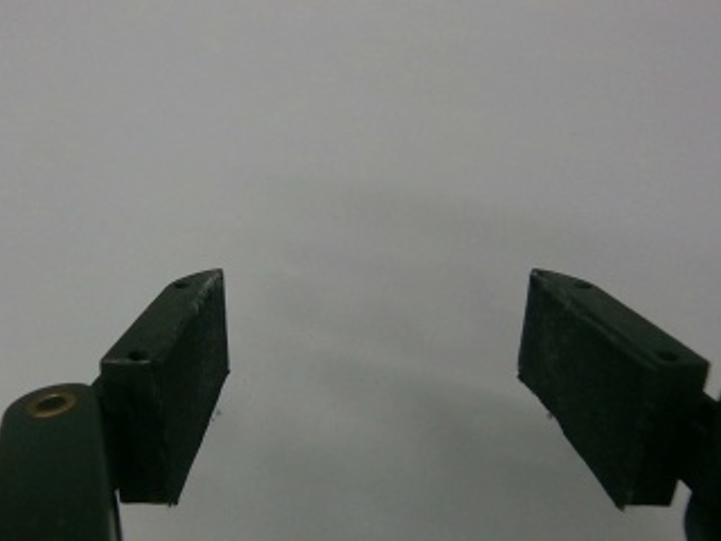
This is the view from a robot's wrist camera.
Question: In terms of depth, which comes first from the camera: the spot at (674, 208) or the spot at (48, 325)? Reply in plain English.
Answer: The spot at (48, 325).

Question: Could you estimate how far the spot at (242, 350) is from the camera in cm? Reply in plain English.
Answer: Roughly 13.5 centimetres.

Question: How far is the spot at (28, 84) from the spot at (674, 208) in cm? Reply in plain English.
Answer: 26.2 centimetres

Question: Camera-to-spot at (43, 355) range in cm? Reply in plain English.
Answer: The depth is 13.3 centimetres.

